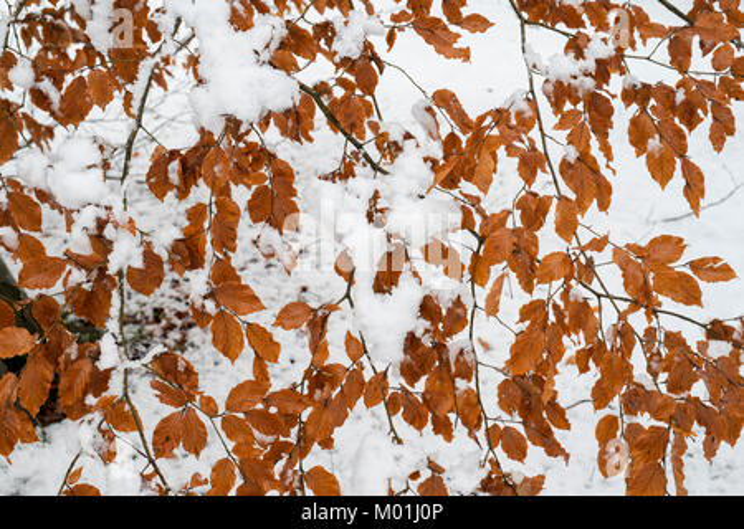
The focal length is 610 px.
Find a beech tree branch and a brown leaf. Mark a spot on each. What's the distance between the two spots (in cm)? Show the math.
Beech tree branch: at (341, 128), depth ~ 87.2 cm
Brown leaf: at (35, 382), depth ~ 69.6 cm
Gap across the image ~ 47.0 cm
Depth gap = 87.2 - 69.6 = 17.6 cm
Total distance = sqrt(gap across the image**2 + depth gap**2) = sqrt(47.0**2 + 17.6**2) = 50.2 cm
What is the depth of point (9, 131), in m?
0.829
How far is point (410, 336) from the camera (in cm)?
76.7
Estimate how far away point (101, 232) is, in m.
0.720
